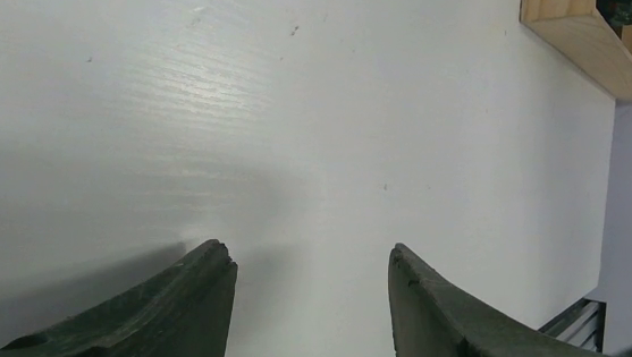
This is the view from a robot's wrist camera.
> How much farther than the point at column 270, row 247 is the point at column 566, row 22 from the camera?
16.9 centimetres.
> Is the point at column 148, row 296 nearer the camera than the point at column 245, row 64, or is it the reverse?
The point at column 148, row 296.
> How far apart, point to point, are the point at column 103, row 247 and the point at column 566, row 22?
34.7 centimetres.
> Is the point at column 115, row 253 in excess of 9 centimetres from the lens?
Yes.
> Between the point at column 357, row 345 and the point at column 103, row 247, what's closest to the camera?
The point at column 103, row 247.
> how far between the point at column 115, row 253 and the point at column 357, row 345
13.4 centimetres.
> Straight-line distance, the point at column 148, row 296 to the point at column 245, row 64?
9.3 centimetres.
